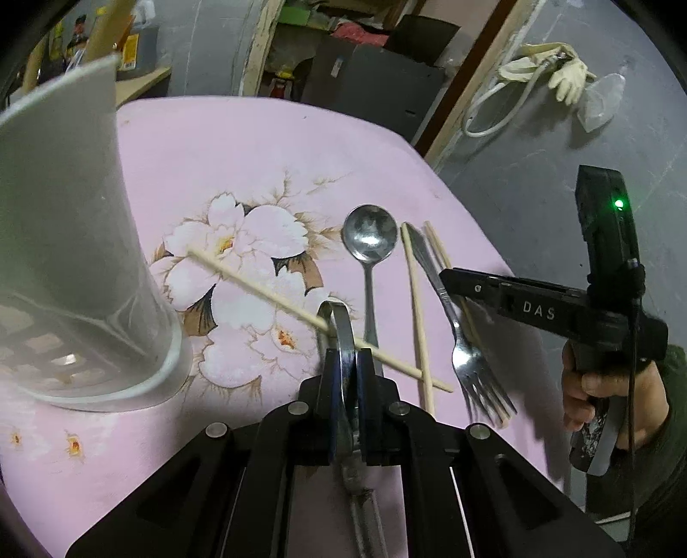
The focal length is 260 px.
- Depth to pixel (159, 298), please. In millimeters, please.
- about 86 mm
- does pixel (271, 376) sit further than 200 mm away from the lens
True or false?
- false
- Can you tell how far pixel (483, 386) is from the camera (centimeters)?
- about 16.2 cm
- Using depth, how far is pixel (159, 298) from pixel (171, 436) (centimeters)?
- about 6.5 cm
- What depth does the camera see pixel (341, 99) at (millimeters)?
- about 912 mm
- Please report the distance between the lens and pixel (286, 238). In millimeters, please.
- about 176 mm
